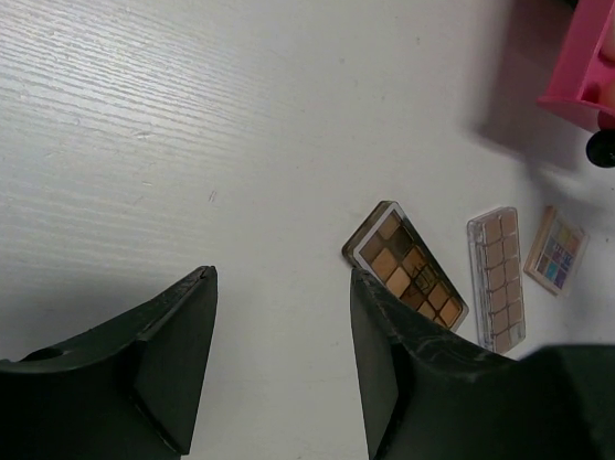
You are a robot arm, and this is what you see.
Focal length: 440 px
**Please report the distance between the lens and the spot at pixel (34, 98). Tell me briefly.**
About 19cm from the camera.

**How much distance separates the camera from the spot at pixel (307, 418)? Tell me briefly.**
30cm.

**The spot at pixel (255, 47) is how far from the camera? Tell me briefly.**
Somewhere near 25cm.

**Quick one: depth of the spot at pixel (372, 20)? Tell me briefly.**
Roughly 29cm from the viewpoint.

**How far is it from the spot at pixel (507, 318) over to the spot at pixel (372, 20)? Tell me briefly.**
Close to 28cm.

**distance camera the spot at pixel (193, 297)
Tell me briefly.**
Depth: 12cm.

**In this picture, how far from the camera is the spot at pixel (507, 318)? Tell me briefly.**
Roughly 39cm.

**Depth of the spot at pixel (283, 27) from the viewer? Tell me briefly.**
About 25cm from the camera.

